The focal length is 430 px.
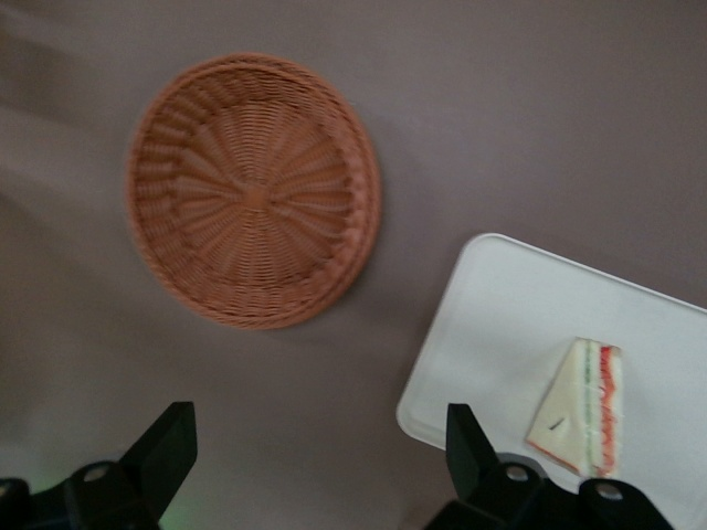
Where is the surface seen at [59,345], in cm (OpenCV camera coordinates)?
(-41.5, 10.4, 59.4)

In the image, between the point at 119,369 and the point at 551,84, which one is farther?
the point at 119,369

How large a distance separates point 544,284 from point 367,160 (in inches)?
9.42

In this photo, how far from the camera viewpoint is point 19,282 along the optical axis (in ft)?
1.928

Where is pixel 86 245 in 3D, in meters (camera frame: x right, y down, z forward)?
(-0.357, -0.033, 0.563)

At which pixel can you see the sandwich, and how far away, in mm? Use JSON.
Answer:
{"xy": [584, 403], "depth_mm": 490}

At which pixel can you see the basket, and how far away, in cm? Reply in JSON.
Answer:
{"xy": [255, 191], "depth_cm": 49.6}

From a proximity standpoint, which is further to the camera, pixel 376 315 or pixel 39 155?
pixel 39 155

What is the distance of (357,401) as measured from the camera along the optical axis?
1.759ft

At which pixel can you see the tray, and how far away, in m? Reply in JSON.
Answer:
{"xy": [486, 332], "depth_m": 0.495}

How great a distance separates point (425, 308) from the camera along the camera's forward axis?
503 mm

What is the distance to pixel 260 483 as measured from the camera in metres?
0.577

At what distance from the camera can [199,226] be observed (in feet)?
1.703

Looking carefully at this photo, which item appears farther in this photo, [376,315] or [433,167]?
[376,315]

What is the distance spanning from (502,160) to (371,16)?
21.1 cm

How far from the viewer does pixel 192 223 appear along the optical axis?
519 millimetres

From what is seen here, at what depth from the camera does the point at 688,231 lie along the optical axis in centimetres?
44.7

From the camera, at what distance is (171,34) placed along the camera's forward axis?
1.639ft

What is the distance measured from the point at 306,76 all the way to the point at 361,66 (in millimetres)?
78

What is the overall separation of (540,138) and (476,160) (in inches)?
2.73
